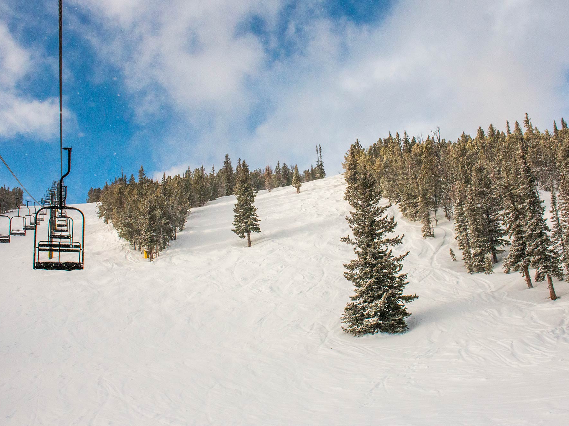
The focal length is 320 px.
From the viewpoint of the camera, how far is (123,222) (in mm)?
52719

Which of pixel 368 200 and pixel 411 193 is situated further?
pixel 411 193

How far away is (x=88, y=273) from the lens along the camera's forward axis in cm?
4068

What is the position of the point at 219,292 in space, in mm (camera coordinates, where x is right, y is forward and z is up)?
(-7127, 34797, -8701)

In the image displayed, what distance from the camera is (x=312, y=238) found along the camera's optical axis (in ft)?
166

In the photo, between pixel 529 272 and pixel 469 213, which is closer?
pixel 529 272

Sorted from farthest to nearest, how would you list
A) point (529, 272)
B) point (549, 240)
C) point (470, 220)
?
point (470, 220) → point (529, 272) → point (549, 240)

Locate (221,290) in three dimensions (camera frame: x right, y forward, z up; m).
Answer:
(-7.00, 35.39, -8.60)

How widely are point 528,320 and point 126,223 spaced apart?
52.8 m

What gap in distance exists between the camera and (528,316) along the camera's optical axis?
2251 centimetres

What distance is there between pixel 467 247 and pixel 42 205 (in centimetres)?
4751

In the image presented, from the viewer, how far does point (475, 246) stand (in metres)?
38.9

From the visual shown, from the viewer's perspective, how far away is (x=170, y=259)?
4654 cm

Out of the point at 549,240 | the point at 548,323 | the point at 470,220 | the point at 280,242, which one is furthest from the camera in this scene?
the point at 280,242

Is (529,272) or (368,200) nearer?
(368,200)

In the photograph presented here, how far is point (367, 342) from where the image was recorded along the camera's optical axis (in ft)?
67.3

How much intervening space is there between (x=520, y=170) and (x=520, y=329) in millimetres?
13923

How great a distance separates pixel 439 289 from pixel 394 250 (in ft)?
42.6

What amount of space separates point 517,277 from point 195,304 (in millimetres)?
33656

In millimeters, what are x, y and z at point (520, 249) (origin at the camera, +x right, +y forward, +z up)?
(21822, 29277, -3403)

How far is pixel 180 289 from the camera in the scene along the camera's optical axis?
35.9 meters

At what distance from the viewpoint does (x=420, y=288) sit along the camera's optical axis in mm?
32873

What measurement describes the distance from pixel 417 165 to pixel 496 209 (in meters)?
39.5
